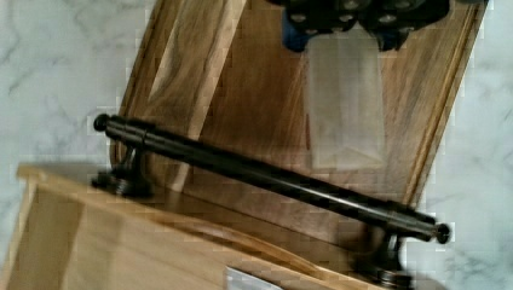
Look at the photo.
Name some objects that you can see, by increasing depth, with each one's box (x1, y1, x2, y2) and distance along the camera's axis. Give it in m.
light wooden box: [0, 164, 380, 290]; 0.378 m
brown wooden tray: [120, 0, 484, 244]; 0.385 m

